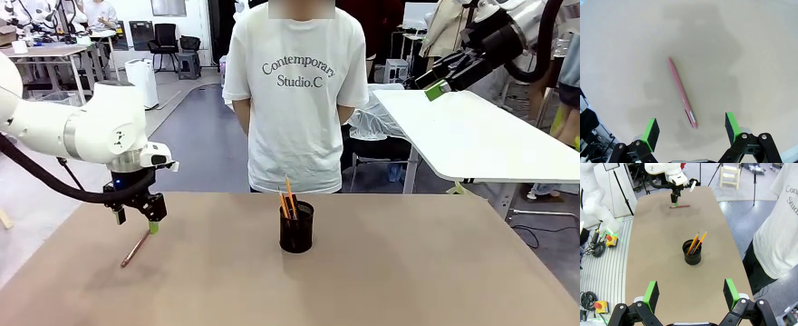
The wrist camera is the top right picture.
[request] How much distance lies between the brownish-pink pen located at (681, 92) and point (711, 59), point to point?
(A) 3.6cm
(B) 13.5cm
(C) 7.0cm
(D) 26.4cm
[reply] C
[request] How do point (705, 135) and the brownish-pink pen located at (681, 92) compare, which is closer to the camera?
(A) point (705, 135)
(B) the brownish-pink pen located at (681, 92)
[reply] B
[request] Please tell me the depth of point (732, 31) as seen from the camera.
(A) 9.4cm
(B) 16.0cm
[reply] B
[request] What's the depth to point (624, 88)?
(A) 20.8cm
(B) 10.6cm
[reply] A
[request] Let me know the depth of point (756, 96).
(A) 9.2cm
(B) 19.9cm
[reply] B
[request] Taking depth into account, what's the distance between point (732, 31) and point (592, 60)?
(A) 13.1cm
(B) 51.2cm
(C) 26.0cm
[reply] C
